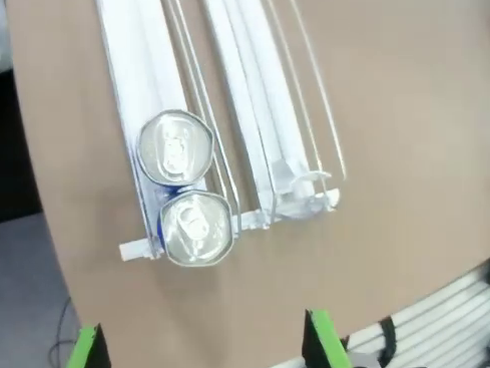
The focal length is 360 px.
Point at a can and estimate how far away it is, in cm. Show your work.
Pixel: (194, 221)
Edge pixels: (196, 191), (196, 266)
Size in the image = 266 - 191 = 75 px
Physical size ~ 4.9 cm
Depth = focal length * physical size / size in the image = 360 * 4.9 / 75 = 23.5 cm
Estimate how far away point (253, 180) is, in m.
0.378
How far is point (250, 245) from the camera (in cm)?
38.4
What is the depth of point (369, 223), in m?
0.402
